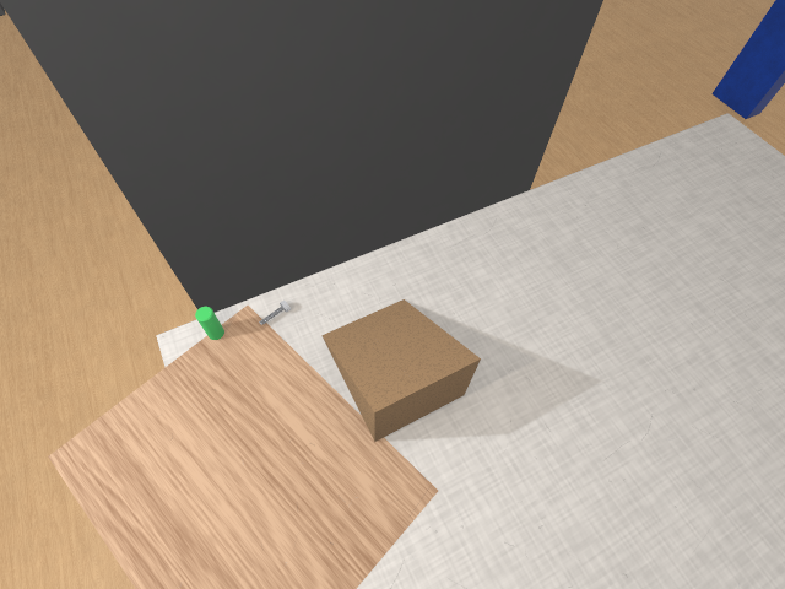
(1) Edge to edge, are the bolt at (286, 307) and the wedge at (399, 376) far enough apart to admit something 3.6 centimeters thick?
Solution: Yes
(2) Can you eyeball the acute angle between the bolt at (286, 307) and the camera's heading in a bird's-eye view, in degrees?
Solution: 45
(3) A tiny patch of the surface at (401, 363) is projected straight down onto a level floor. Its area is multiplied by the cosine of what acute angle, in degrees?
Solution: 35
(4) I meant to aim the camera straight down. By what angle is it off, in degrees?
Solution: 32
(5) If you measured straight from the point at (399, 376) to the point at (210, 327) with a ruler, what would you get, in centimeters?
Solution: 22.9
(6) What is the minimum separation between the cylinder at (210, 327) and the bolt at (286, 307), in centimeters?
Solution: 4.2
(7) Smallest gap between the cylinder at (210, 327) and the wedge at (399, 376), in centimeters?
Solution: 11.6
